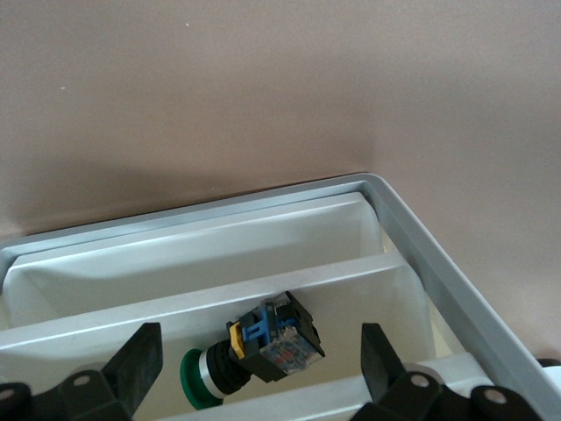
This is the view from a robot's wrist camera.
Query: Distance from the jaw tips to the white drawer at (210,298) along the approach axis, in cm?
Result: 2.4
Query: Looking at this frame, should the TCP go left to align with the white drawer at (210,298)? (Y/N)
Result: Y.
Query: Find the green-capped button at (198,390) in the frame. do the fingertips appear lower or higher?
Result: Higher.
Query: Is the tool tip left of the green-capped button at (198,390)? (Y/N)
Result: N.
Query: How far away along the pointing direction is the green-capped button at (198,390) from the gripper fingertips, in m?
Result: 0.024
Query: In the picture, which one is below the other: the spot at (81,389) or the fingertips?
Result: The spot at (81,389).
